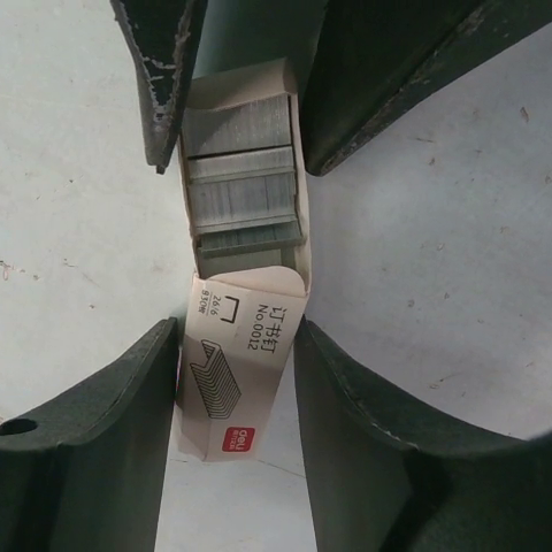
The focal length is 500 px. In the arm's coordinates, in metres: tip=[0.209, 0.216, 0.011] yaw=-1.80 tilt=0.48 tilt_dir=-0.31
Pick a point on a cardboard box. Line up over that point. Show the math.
Cardboard box: at (250, 290)
Spot straight below the gripper: (233, 332)
Gap right in the picture ≈ 0.004 m
Gap up in the picture ≈ 0.023 m
Picture right, in the arm's axes = (cos(yaw), sin(yaw)) = (cos(-1.80), sin(-1.80)) = (-0.227, -0.974)
Picture up, in the arm's axes = (-sin(yaw), cos(yaw)) = (0.974, -0.227)
Move = gap right * picture right + gap up * picture up = 0.004 * (-0.227, -0.974) + 0.023 * (0.974, -0.227) = (0.021, -0.009) m
Target = tip + move = (0.209, 0.216) + (0.021, -0.009) = (0.230, 0.207) m
Length of the move = sqrt(0.021^2 + (-0.009)^2) = 0.023 m
Lined up before moving (within 0.02 m)? 0.023 >= 0.02, so no
